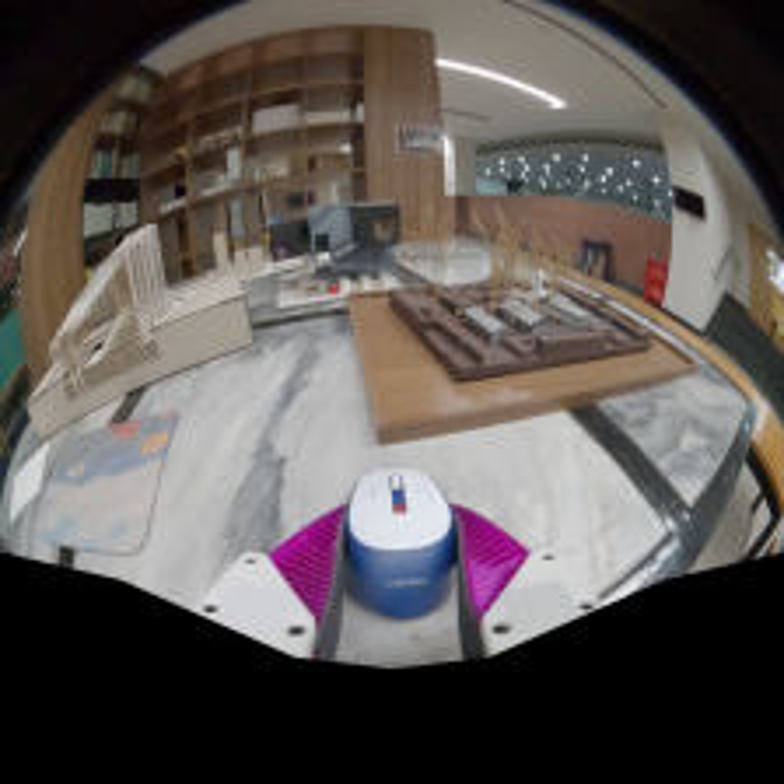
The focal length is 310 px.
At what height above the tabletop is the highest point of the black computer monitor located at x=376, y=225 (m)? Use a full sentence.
Measured up from the tabletop, the highest point of the black computer monitor located at x=376, y=225 is at 0.205 m.

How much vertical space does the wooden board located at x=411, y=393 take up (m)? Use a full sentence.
As it sits, the wooden board located at x=411, y=393 is 0.021 m tall.

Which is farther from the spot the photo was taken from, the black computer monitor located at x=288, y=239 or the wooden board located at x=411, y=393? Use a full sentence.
From the camera's viewpoint, the farther of the black computer monitor located at x=288, y=239 and the wooden board located at x=411, y=393 is the black computer monitor.

